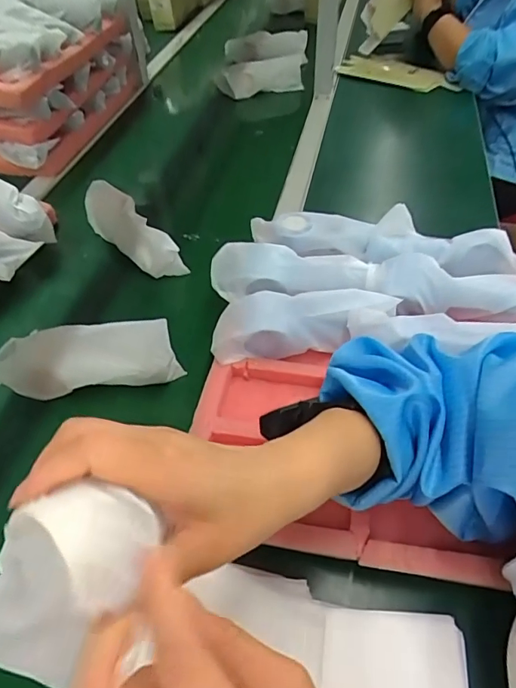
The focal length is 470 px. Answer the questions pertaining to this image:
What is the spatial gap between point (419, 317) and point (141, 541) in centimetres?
37.6

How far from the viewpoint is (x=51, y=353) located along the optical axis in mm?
491

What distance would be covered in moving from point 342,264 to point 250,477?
343 millimetres

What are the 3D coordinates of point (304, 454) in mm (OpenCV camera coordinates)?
(29, 70, 298)

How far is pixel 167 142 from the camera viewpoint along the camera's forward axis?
1411 millimetres

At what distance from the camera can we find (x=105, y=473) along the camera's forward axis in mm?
216

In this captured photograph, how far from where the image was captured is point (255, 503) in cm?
24.8

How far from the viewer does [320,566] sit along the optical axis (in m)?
0.410

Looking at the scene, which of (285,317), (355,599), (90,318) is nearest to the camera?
(355,599)

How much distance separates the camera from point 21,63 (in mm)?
711

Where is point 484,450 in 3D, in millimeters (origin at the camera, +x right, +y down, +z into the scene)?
(142, 67, 296)

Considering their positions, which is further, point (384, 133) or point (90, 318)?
point (384, 133)

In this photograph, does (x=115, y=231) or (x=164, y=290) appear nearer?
(x=115, y=231)

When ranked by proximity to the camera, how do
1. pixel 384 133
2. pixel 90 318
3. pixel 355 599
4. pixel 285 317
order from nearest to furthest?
pixel 355 599 < pixel 285 317 < pixel 90 318 < pixel 384 133

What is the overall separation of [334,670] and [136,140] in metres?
1.119

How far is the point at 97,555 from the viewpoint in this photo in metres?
0.200

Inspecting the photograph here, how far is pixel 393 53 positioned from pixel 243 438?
4.189 feet

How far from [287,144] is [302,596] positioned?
3.663ft

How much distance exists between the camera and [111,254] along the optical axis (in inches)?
28.57

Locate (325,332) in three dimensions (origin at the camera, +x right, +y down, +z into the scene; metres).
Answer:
(0.072, -0.013, 0.504)

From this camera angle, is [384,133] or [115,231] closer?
[115,231]

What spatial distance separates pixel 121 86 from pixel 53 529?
100.7cm

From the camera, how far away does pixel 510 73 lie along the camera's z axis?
41.74 inches
